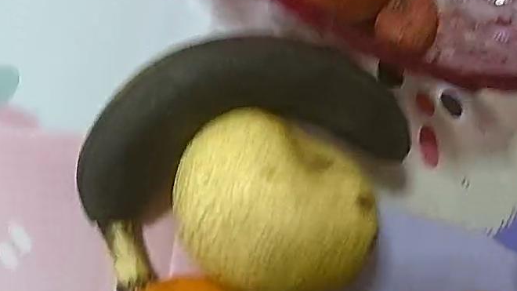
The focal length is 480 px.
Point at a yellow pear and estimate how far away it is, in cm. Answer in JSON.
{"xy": [273, 209], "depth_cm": 14.2}
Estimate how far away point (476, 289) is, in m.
0.231
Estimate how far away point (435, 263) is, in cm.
22.7
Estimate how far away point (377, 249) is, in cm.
21.8
